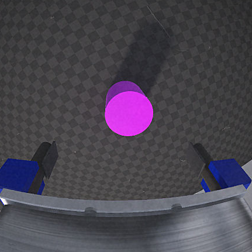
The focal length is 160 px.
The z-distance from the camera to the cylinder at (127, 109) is 15.6 cm.
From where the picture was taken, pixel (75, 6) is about 14.6 cm away.
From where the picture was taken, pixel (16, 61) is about 16.6 cm away.
